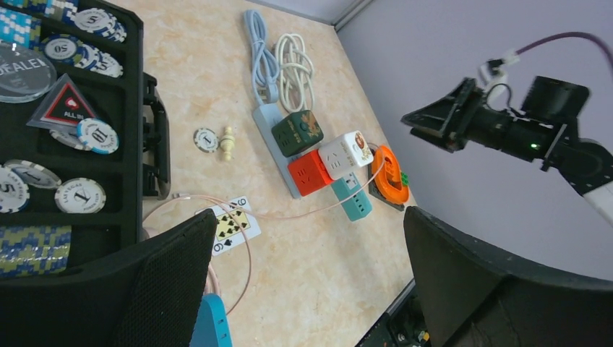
**Question:** Spin the picture half a turn in its own plane. Which side of the card at column 228, row 236 is the white cube socket on then, right or left?
**Answer:** left

**Question:** If the card at column 228, row 236 and the white cube socket were packed into a tray keeping their left-to-right order from the photo, which end would the white cube socket go in, left or right?
**Answer:** right

